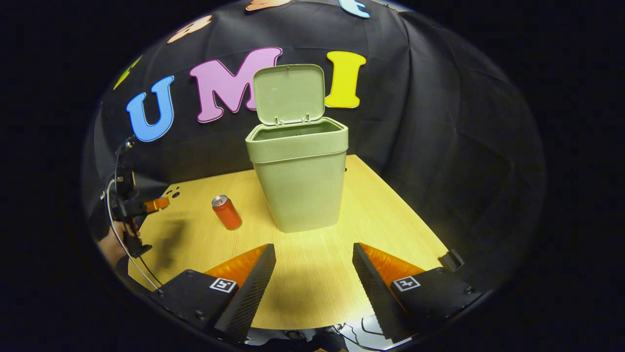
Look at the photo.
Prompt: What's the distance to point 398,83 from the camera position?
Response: I'd estimate 19.3 in.

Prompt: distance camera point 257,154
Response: The depth is 10.2 in.

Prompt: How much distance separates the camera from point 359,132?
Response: Depth: 26.5 in.

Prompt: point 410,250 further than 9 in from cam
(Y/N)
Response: Y

